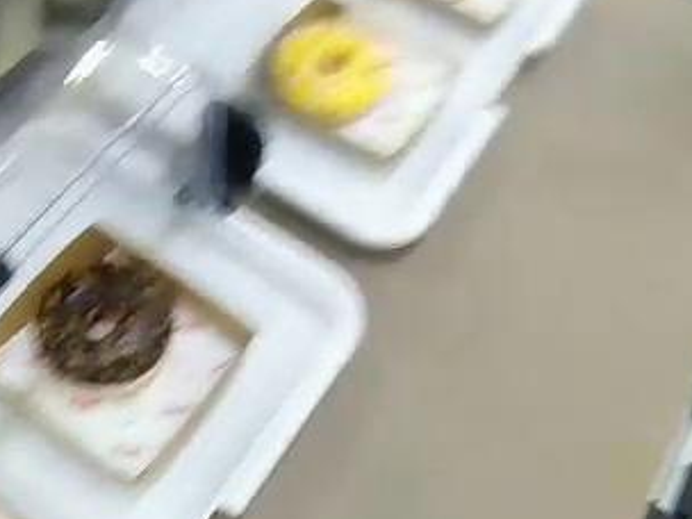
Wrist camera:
### what is distance of the surface at 643,424 to the camera
In mm, please.
594 mm

### How far into the scene is the surface at 48,126, counting from the camera in mm?
429 mm

### At what distance from the camera does the surface at 287,374 appear in mm?
547 mm

### Answer this for the image: the surface at 224,479 closer to the camera than the surface at 492,101? (yes/no)
Yes

